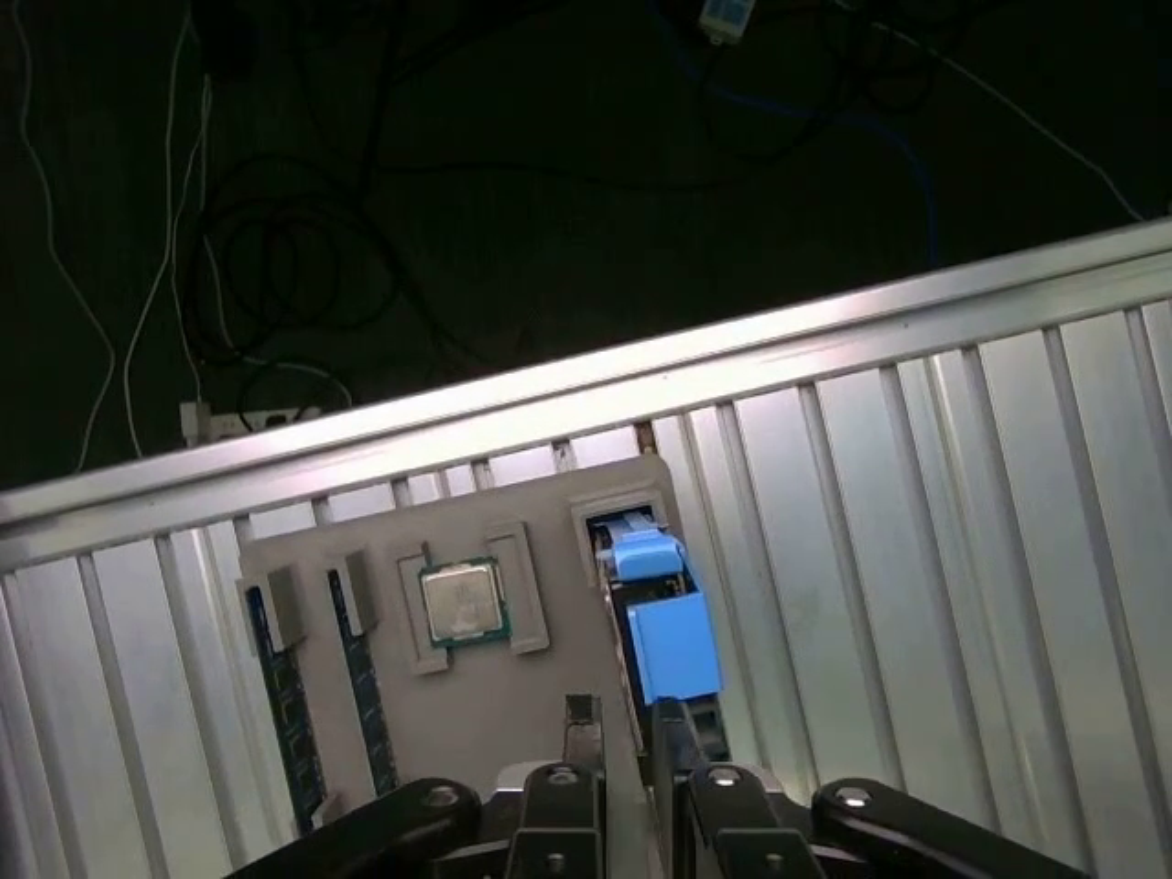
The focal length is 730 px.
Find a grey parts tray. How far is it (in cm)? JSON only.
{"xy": [515, 704], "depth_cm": 33.8}
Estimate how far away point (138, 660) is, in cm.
34.8
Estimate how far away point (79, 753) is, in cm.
34.9
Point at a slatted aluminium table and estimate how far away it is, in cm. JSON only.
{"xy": [916, 552], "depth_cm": 34.4}
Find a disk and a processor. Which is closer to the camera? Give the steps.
Disk: pixel (669, 632), depth ≈ 19.0 cm
Processor: pixel (460, 601), depth ≈ 32.6 cm
Comparison: 19.0 < 32.6
Closer: disk
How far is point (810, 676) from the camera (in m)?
0.345
